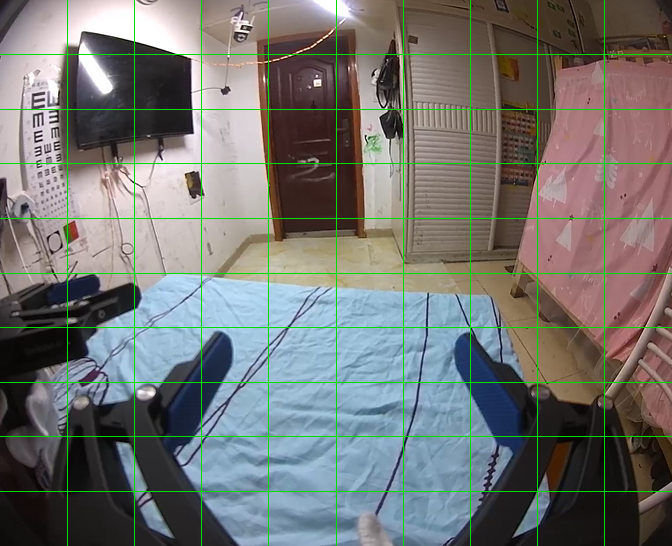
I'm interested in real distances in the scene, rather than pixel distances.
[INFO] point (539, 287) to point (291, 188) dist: 227 cm
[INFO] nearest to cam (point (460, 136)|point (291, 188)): Point (460, 136)
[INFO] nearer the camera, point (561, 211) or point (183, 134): Point (561, 211)
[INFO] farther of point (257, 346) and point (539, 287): Point (539, 287)
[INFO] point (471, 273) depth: 189 cm
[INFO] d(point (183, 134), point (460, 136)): 188 cm
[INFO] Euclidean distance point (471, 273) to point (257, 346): 195 cm
